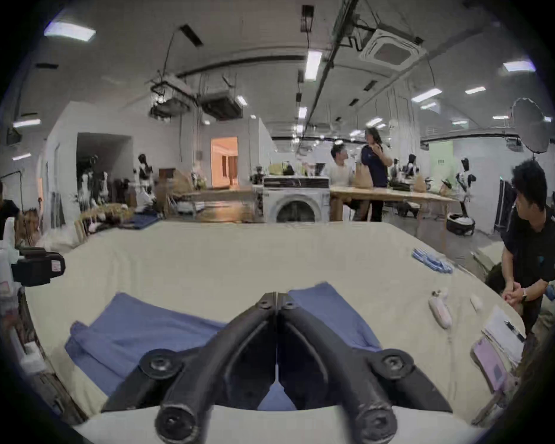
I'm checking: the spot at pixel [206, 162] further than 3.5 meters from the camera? yes
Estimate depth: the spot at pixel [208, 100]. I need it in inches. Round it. ~158 inches
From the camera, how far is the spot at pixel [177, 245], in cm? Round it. ~70 centimeters
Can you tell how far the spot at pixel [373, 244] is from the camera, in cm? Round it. ~70 centimeters
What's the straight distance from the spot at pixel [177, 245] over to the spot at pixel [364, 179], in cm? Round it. ~178 centimeters
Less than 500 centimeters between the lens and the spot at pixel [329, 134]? no
